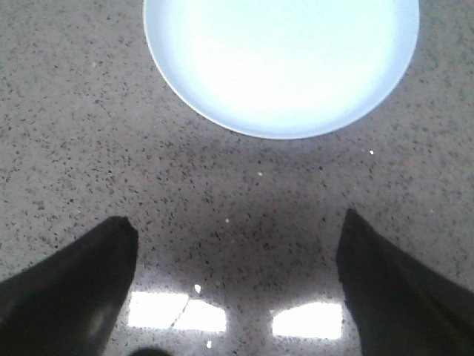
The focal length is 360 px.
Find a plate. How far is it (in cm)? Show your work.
Position in the image: (284, 70)
Endpoints: (159, 69), (405, 69)
Apparent size = 405 − 159 = 246 px
True size ≈ 15.9 cm
Distance = focal length × true size / apparent size = 360 × 15.9 / 246 = 23.3 cm
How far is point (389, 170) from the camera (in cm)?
24.0
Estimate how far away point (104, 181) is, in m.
0.245
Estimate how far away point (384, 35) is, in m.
0.255
